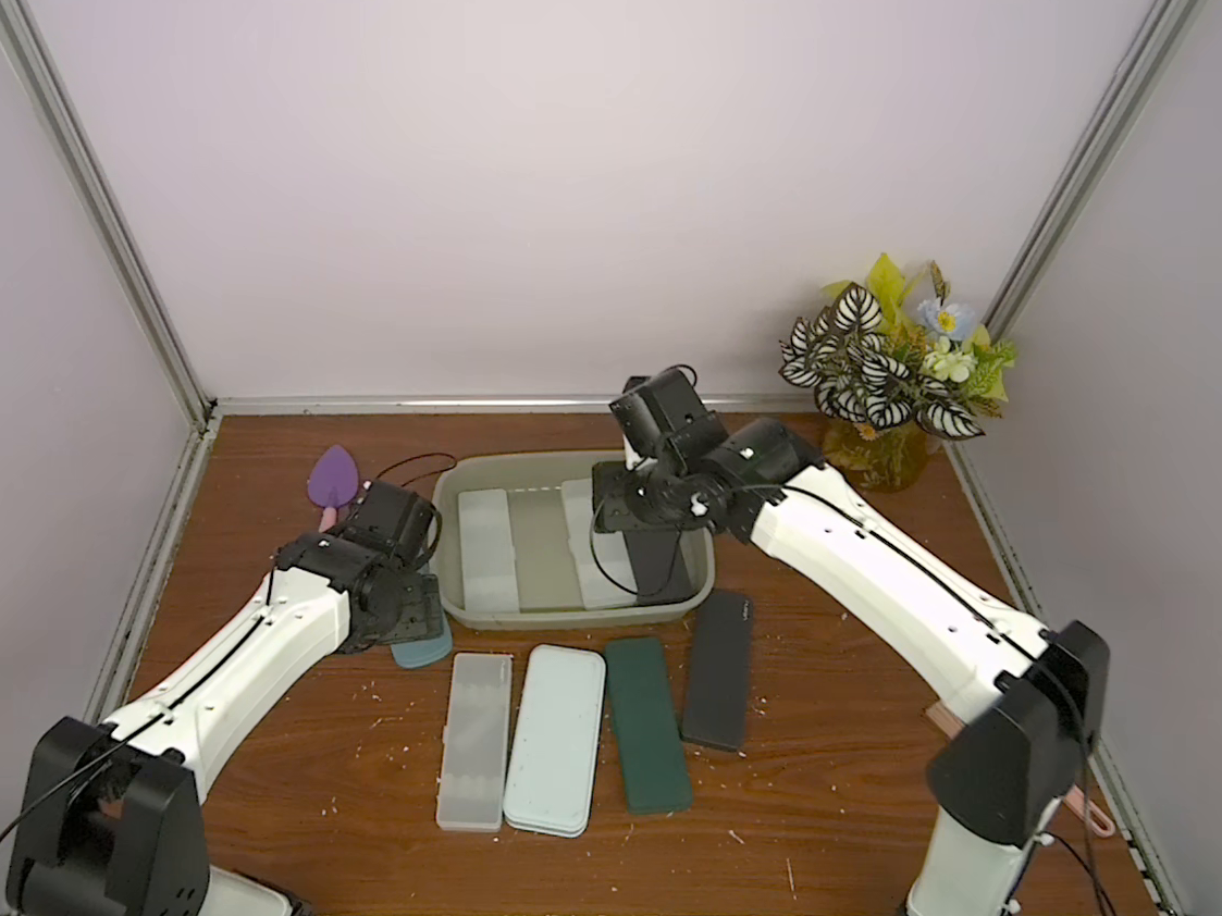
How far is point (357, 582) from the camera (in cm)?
59.8
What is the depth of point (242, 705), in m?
0.500
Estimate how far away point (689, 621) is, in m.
0.986
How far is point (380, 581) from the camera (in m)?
0.621
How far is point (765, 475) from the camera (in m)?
0.554
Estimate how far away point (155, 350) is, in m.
1.142
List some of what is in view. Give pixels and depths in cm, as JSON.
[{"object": "dark green pencil case", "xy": [643, 700], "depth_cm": 90.2}, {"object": "pale blue white pencil case", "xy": [560, 714], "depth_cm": 88.8}]
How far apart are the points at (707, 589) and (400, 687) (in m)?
0.386
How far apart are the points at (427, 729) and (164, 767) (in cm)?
50.0
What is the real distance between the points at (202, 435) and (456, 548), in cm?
49.5
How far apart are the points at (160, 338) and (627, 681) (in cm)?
80.4
